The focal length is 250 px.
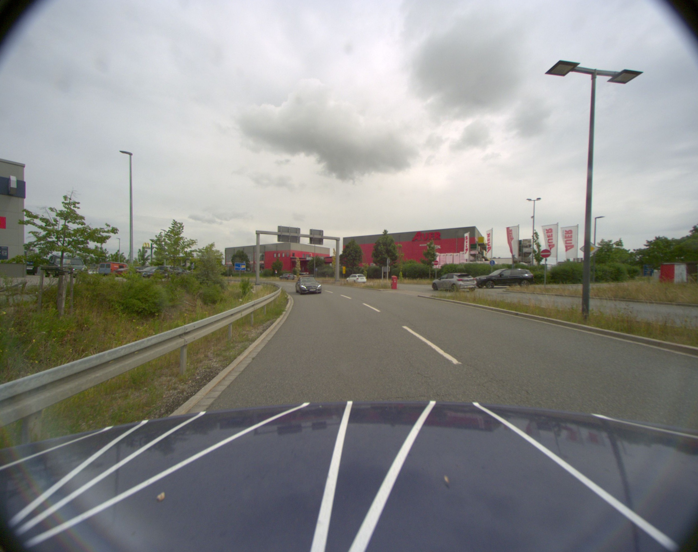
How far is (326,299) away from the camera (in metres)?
16.5

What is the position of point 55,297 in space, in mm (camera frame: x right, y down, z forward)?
(-11952, 764, 9924)

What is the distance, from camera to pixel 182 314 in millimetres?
14560

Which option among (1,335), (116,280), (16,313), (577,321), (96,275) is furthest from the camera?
(116,280)

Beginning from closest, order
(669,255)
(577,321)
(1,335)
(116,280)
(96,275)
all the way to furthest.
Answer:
(577,321)
(1,335)
(96,275)
(116,280)
(669,255)

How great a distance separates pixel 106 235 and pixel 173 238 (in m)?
8.12

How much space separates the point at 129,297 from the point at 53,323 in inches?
161

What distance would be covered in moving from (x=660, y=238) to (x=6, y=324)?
331 ft

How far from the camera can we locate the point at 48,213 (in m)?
9.05

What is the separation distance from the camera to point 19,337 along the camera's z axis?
7341 millimetres

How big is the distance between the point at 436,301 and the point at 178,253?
57.9 feet

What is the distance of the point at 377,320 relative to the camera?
28.4 ft

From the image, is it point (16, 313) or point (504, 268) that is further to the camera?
point (504, 268)

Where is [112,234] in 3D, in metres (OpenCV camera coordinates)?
(-9.77, -1.82, 10.06)

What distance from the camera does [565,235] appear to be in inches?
1196

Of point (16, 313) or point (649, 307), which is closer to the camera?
point (16, 313)

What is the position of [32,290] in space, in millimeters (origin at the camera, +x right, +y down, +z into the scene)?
(-12734, 458, 9829)

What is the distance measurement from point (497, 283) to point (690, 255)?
44053 millimetres

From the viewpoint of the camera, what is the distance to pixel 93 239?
30.5ft

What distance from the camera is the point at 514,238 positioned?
30515mm

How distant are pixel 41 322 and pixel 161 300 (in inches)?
211

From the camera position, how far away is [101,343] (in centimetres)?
913

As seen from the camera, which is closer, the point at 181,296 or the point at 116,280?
the point at 116,280
